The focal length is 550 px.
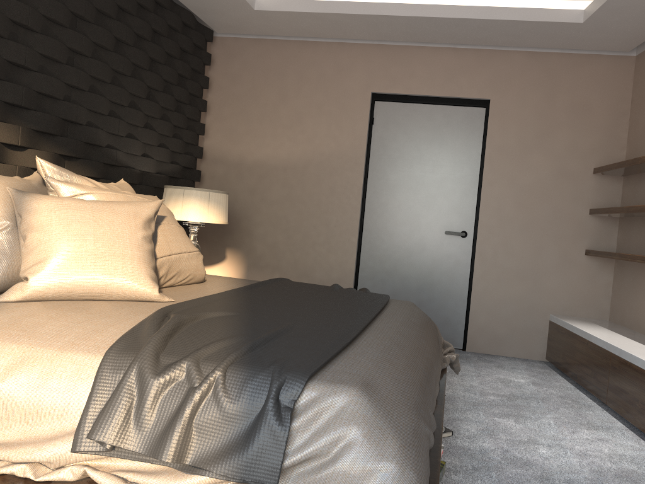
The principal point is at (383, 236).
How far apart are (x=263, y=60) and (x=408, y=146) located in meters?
1.48

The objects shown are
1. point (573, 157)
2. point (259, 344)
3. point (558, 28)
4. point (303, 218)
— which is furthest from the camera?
point (303, 218)

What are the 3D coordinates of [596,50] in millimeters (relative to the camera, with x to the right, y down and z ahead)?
(1670, -1461, 4345)

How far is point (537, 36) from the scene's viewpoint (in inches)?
165

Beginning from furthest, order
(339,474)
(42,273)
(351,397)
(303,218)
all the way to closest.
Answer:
(303,218), (42,273), (351,397), (339,474)

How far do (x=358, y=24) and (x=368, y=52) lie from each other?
1.40ft

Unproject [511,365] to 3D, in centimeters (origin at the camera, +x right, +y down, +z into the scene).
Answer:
(98, 99, 425)

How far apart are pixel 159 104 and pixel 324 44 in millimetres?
1503

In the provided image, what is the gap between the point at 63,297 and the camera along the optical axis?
184 cm

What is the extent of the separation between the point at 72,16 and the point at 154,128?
1028 millimetres

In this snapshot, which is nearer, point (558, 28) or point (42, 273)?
point (42, 273)

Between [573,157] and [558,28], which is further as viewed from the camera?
[573,157]

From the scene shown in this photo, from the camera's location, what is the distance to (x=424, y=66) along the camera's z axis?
182 inches

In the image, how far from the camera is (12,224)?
6.32 feet

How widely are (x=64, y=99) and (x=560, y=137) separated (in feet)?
11.5

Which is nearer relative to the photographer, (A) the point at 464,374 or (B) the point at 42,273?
(B) the point at 42,273

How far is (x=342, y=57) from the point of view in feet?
15.5

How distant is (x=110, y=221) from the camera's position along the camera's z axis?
197 cm

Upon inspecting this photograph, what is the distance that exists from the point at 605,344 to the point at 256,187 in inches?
121

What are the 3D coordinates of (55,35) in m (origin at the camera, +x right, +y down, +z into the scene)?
(-1.78, -1.09, 3.00)

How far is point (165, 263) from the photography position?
89.3 inches

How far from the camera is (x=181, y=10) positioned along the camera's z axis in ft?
13.9

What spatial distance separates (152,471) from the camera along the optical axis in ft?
4.51
